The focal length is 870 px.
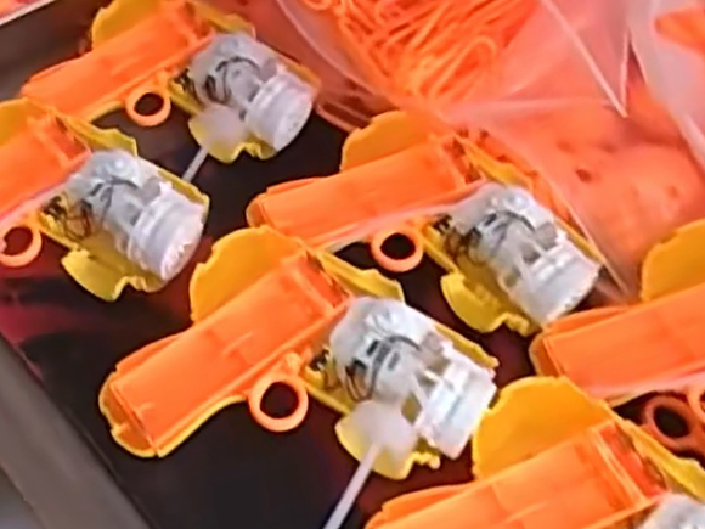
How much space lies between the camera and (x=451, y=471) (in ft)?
1.233

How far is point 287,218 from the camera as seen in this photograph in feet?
1.446

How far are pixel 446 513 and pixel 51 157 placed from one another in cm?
24.5

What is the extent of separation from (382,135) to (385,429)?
172 mm

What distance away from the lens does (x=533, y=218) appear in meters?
0.441

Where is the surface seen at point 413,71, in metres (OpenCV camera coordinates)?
(0.028, -0.093, 0.423)

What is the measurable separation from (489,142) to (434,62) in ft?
0.220

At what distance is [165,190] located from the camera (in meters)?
0.409

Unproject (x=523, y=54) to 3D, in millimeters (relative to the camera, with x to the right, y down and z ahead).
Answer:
(82, -105, 446)

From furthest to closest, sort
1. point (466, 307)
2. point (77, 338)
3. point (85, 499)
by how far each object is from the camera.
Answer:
point (466, 307) > point (77, 338) > point (85, 499)

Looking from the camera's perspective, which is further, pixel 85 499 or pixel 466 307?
pixel 466 307

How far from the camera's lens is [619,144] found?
47.3 centimetres

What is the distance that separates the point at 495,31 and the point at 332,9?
8.5 centimetres

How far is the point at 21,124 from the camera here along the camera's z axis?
417 mm

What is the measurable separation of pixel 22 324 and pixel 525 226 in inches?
9.55

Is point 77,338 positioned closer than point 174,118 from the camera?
Yes

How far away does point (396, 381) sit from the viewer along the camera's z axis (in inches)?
14.86

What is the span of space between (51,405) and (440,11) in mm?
271

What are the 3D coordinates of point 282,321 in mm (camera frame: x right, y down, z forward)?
(-32, 25, 396)

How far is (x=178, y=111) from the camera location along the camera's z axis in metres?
0.470

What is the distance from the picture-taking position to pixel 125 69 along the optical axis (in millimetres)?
468

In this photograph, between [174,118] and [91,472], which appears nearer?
[91,472]

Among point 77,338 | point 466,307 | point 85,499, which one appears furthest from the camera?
point 466,307
